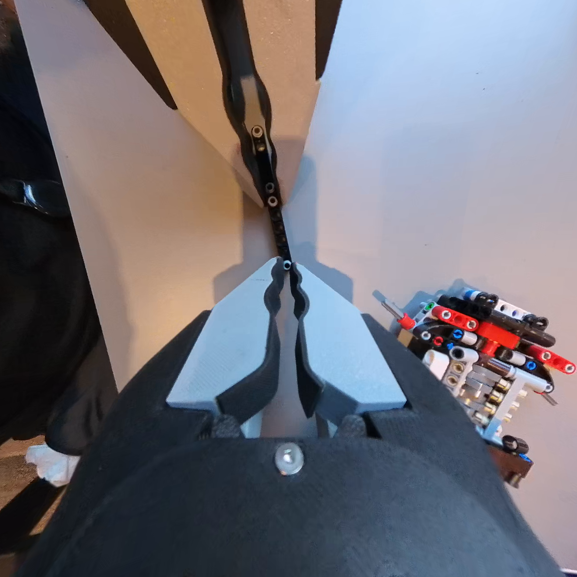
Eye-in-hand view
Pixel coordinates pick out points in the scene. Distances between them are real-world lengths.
1. Could you work out the distance between the point at (410, 121) and the point at (383, 277)?
Approximately 0.096 metres
2. depth of the point at (410, 121)
Approximately 0.151 metres
3. Next, the distance between the point at (178, 366) and the point at (344, 287).
Approximately 0.119 metres
4. Tell me the distance between the camera and the point at (383, 277).
Approximately 0.164 metres
